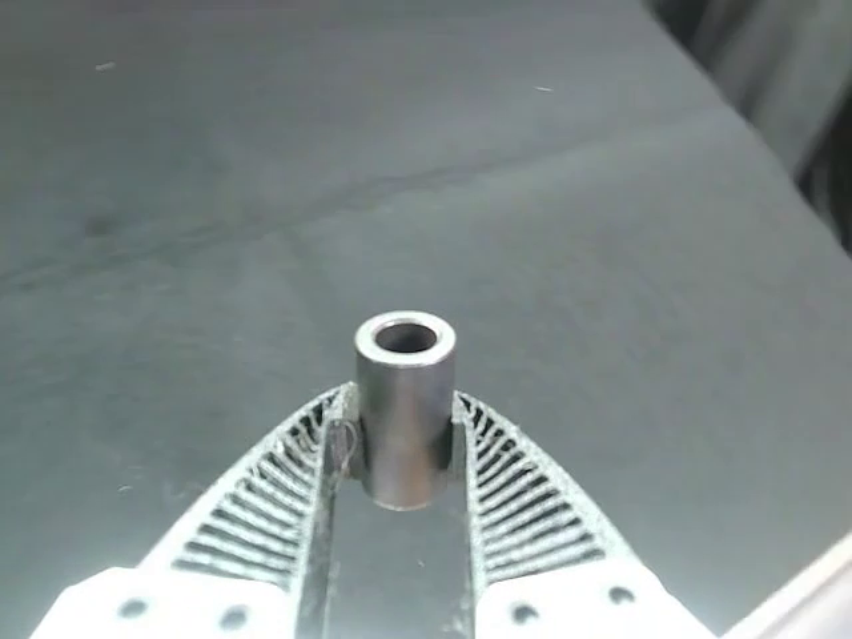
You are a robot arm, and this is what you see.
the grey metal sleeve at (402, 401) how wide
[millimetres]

19 millimetres, roughly.

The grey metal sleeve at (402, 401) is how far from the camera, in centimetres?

The depth is 11.8 centimetres.

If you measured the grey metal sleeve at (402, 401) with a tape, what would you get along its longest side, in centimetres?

It's about 4.3 centimetres long.

